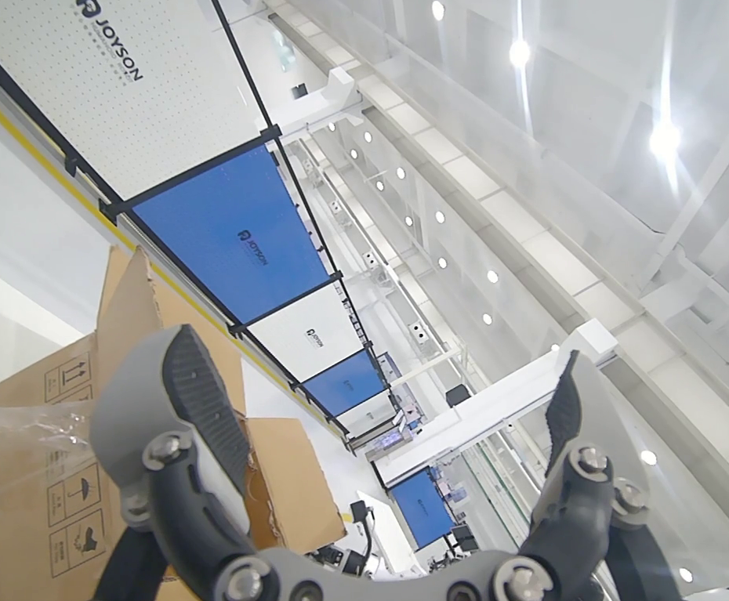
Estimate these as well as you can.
[request] Check which of pixel (85, 183) and the box seen at (72, 470) is farther from the camera. Tell me briefly.
[reply] Pixel (85, 183), it's more distant.
[request] Which lies at the greater depth: pixel (46, 369) or pixel (63, 274)? Tell me briefly.
[reply] Farther: pixel (63, 274)
[request] In this photo, does pixel (85, 300) lie less than 3 m from the point the shot was taken from?
[reply] yes
[request] Need depth of pixel (53, 138) from the camera. Tell me briefly.
[reply] Its depth is about 2.06 m.
[request] Report the point-to-point distance between the box seen at (72, 470) and pixel (46, 369). Tell me briefly.
[reply] Around 0.12 m, point to point.
[request] How far back from the lens is pixel (12, 269)? Tell me briefly.
[reply] Looks like 1.41 m.
[request] From where this photo was taken, how far away is pixel (44, 291)? Tell me briefly.
[reply] The depth is 1.51 m.
